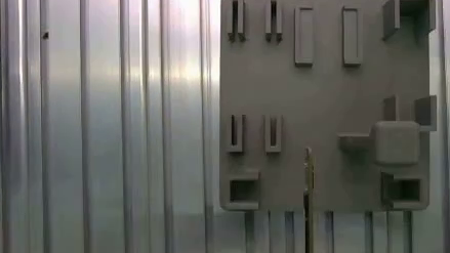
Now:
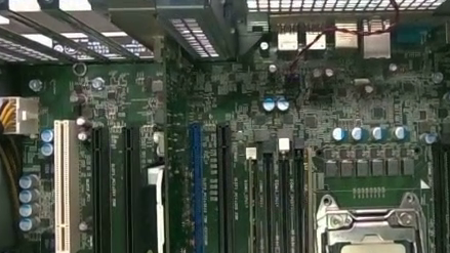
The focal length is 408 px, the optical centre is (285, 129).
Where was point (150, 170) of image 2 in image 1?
out of view
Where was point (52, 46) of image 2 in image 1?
out of view
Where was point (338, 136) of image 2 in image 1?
out of view
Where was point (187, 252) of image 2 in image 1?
out of view
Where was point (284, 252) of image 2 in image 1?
out of view
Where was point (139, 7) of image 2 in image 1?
out of view
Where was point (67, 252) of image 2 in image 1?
out of view
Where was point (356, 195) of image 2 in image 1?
out of view
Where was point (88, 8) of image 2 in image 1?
out of view
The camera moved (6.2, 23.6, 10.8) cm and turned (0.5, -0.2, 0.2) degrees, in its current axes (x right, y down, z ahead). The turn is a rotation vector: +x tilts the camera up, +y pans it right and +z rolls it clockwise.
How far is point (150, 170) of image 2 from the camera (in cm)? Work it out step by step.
Same point in image 1: out of view, so can't triangulate
Estimated depth ≈ 21.0 cm
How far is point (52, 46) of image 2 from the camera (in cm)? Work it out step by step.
Same point in image 1: out of view, so can't triangulate
Estimated depth ≈ 22.7 cm
